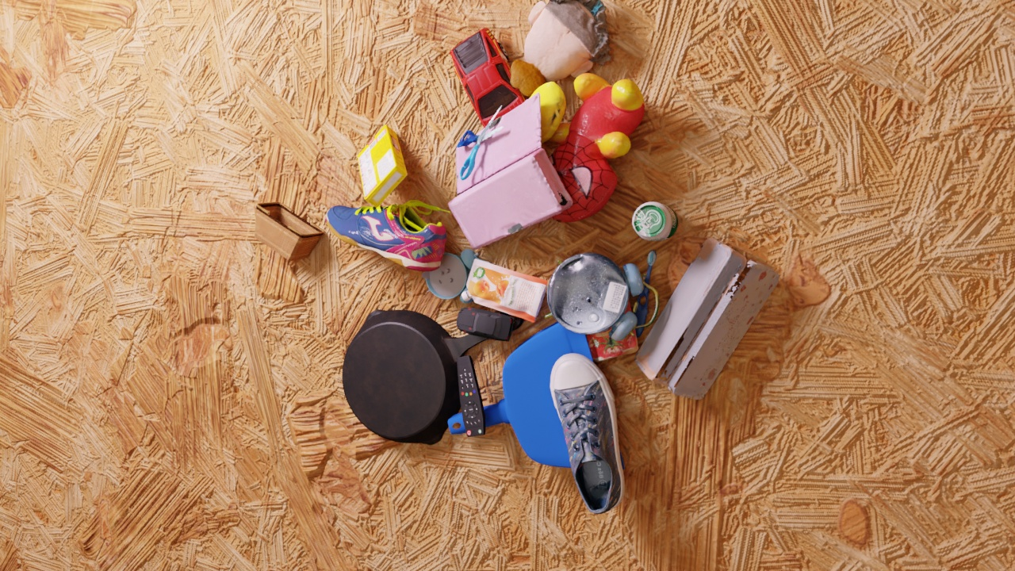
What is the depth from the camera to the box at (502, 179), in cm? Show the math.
Opposite edges: (448, 207), (551, 162)
Actual size parallel to the image plane ≈ 16.5 cm
Size in pixels = √((551 − 448)² + (207 − 162)²) = 112 px
Focal length ≈ 730 px
Distance from the camera = focal length × actual size ÷ size in pixels = 730 × 16.5 ÷ 112 = 107.5 cm
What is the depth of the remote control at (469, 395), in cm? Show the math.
Opposite edges: (464, 354), (476, 435)
Actual size parallel to the image plane ≈ 12.8 cm
Size in pixels = √((476 − 464)² + (435 − 354)²) = 82 px
Distance from the camera = focal length × actual size ÷ size in pixels = 730 × 12.8 ÷ 82 = 114.0 cm
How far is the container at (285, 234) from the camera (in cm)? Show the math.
Opposite edges: (255, 206), (315, 245)
Actual size parallel to the image plane ≈ 12.5 cm
Size in pixels = √((315 − 255)² + (245 − 206)²) = 72 px
Distance from the camera = focal length × actual size ÷ size in pixels = 730 × 12.5 ÷ 72 = 126.7 cm
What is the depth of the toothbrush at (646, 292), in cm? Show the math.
Opposite edges: (653, 250), (637, 335)
Actual size parallel to the image plane ≈ 12.8 cm
Size in pixels = √((653 − 637)² + (335 − 250)²) = 86 px
Distance from the camera = focal length × actual size ÷ size in pixels = 730 × 12.8 ÷ 86 = 108.7 cm
